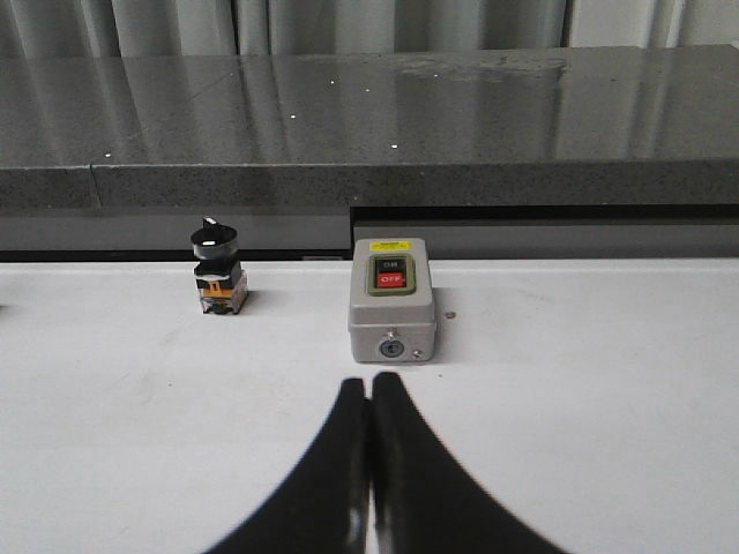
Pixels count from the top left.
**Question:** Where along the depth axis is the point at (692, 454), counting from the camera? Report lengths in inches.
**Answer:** 12.5 in.

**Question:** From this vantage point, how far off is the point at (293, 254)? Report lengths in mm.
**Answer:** 542 mm.

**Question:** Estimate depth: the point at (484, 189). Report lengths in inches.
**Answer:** 19.0 in.

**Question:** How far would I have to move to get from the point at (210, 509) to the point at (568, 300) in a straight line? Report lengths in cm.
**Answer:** 30.9 cm.

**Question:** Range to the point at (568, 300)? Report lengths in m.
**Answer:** 0.460 m.

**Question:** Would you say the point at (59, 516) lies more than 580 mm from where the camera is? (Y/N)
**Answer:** N.

